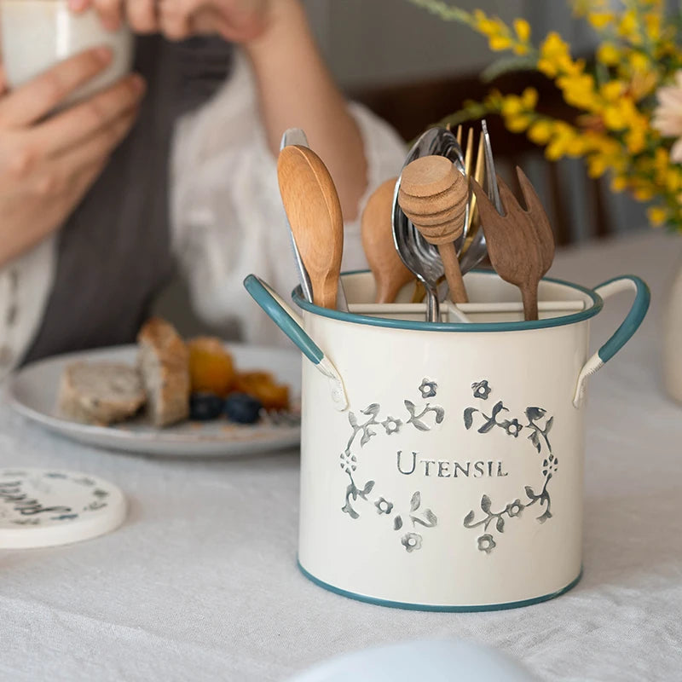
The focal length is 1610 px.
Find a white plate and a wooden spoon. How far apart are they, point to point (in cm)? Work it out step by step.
White plate: at (146, 436), depth ≈ 100.7 cm
Wooden spoon: at (313, 218), depth ≈ 81.3 cm
Gap across the image ≈ 16.2 cm
Depth gap = 100.7 - 81.3 = 19.4 cm
Distance = √(gap across the image² + depth gap²) = √(16.2² + 19.4²) = 25.3 cm
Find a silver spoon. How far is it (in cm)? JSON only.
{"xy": [409, 234], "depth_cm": 83.6}
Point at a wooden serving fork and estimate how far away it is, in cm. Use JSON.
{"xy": [518, 239], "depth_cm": 82.7}
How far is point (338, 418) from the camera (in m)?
0.816
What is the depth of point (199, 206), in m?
1.454
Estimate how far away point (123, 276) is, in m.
1.428
